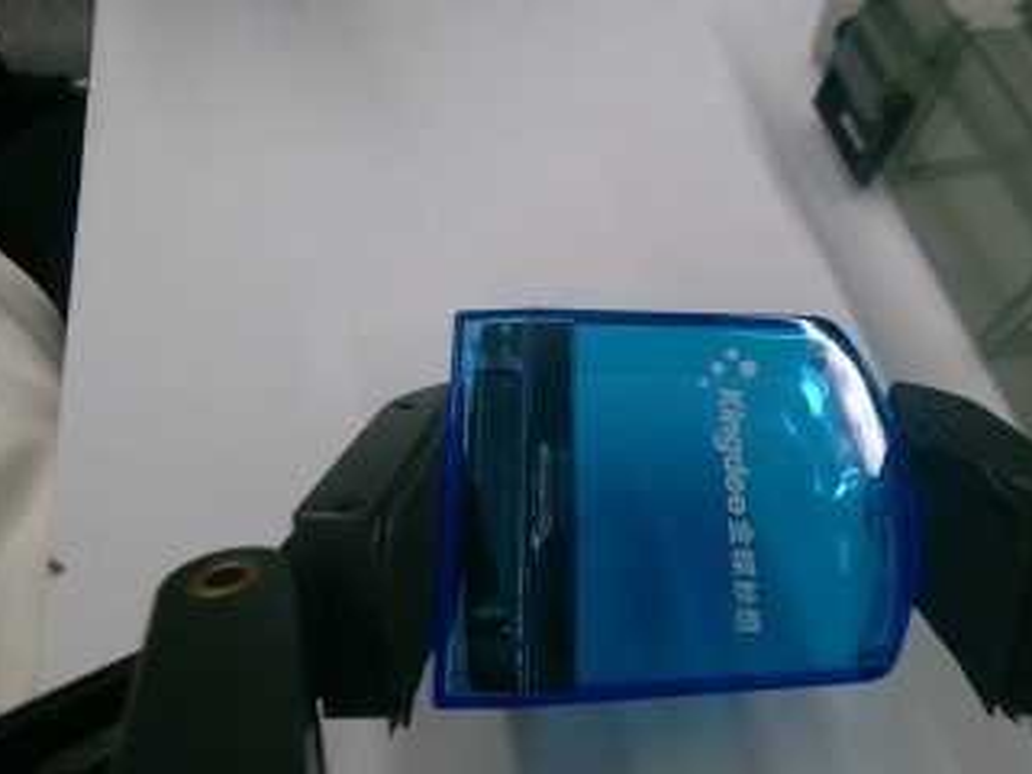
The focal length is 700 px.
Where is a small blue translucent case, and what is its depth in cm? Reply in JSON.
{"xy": [682, 514], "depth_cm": 7.6}
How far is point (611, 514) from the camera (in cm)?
7.6
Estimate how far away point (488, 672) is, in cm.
7.0
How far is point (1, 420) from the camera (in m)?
0.13
